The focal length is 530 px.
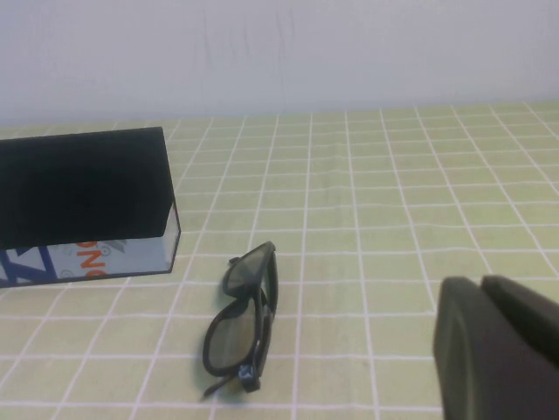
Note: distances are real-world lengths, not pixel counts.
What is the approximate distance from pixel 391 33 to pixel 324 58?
0.306 ft

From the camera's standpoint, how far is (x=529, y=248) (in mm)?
441

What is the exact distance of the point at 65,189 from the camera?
0.449 metres

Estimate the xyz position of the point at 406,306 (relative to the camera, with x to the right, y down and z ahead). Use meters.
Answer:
(0.094, 0.062, 0.387)

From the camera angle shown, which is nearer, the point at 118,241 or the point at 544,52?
the point at 118,241

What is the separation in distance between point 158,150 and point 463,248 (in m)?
0.270

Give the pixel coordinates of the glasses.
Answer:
(242,319)

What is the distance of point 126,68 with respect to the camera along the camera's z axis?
758 millimetres

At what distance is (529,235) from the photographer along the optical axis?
17.98 inches

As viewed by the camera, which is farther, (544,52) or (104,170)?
(544,52)

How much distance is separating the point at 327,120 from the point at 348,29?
12.1 centimetres

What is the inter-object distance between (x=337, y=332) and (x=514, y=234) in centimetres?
19.7

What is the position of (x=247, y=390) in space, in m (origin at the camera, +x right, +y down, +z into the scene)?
(-0.018, 0.100, 0.316)

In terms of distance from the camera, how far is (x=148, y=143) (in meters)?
0.446

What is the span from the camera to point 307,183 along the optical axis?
0.579 m

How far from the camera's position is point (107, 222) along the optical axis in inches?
17.56

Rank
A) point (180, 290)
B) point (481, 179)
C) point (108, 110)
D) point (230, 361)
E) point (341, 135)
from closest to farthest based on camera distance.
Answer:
point (230, 361), point (180, 290), point (481, 179), point (341, 135), point (108, 110)

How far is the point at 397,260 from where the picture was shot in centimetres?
43.8
